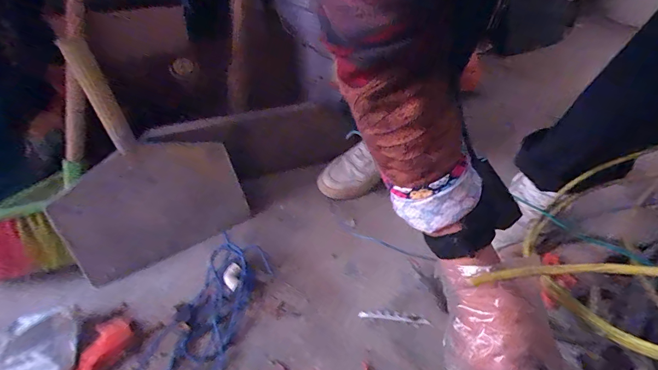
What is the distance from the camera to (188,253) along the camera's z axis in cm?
54.8

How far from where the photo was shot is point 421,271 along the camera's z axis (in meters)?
0.523

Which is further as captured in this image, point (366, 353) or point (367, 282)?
point (367, 282)

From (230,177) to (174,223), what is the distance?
0.113m

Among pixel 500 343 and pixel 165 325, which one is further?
pixel 165 325

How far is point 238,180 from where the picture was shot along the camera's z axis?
57.3 centimetres

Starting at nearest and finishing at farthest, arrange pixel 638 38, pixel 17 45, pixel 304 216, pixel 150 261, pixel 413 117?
pixel 413 117
pixel 17 45
pixel 638 38
pixel 150 261
pixel 304 216

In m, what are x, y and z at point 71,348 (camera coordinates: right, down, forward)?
(-0.321, 0.203, 0.430)

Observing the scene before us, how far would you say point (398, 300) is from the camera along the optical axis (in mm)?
506

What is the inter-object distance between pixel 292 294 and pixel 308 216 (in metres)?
0.147

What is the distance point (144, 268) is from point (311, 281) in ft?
0.833

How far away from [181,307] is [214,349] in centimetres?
7.9

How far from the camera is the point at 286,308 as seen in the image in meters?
0.495

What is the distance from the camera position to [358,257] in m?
0.543

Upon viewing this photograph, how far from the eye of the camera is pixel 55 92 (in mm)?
501

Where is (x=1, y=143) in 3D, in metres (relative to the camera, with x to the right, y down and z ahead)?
(-0.469, -0.060, 0.494)

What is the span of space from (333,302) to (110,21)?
1.617 feet

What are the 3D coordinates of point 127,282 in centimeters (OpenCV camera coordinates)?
(-29.8, 14.4, 51.0)

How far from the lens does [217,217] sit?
22.44 inches

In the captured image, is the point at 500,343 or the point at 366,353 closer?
the point at 500,343

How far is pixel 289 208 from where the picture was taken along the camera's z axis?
0.617 metres

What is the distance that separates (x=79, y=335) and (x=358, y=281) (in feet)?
1.234

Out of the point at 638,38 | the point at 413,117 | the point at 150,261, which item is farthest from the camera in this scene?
the point at 150,261
